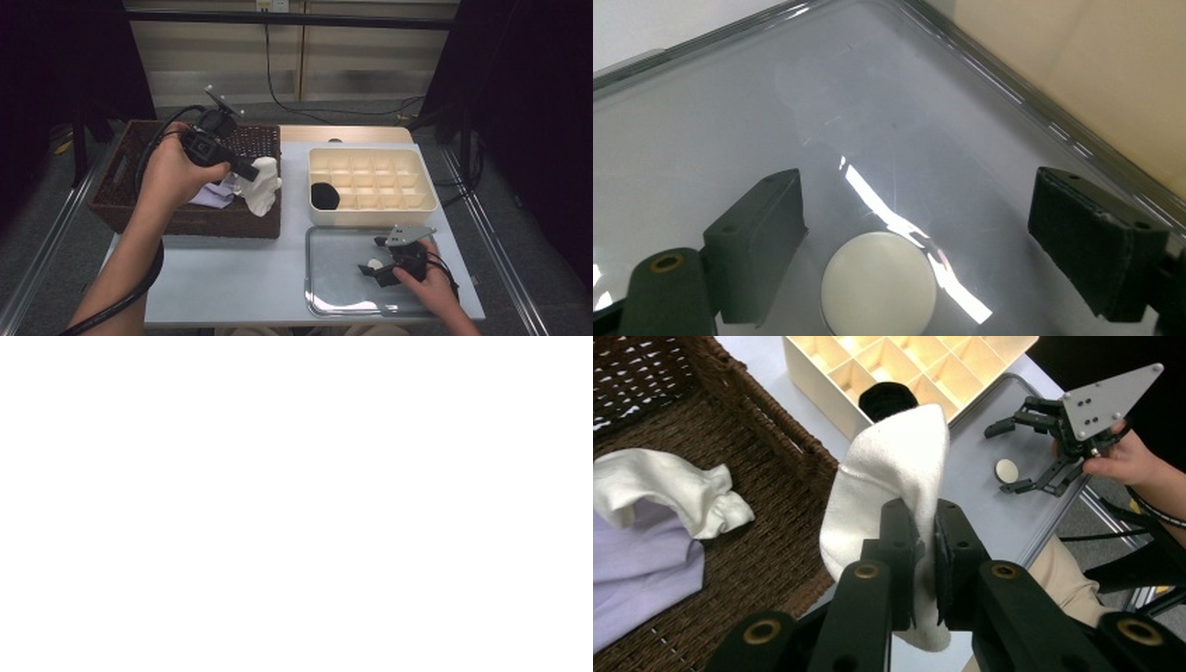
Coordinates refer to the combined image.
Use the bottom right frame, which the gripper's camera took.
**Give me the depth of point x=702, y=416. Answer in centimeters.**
32.1 centimeters

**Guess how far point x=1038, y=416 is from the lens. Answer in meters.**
0.379 meters

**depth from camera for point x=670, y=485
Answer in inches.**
10.2 inches

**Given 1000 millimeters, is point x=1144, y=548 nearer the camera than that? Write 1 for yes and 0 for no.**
1

